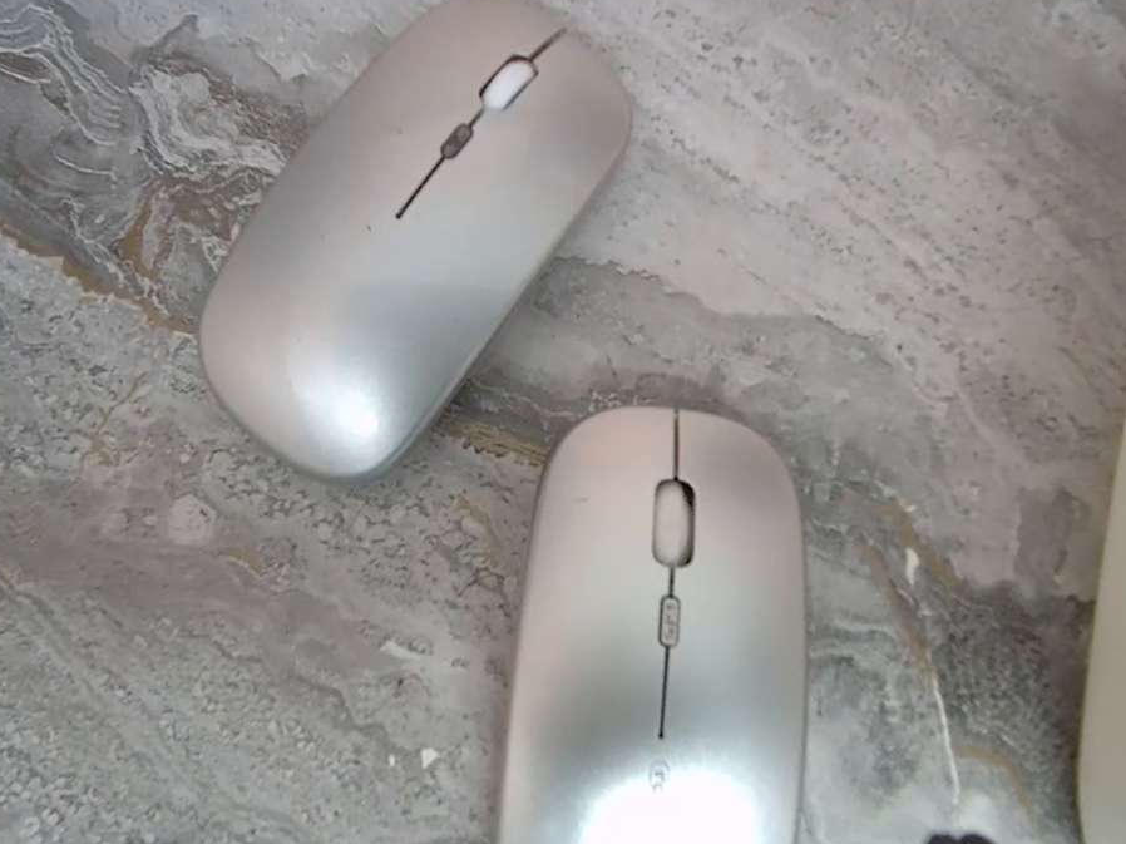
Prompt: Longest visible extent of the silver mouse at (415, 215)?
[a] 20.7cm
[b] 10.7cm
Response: b

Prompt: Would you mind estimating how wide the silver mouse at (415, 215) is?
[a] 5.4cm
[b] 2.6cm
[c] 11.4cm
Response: a

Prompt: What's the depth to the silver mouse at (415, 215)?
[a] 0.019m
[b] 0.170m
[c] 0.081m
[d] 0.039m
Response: b

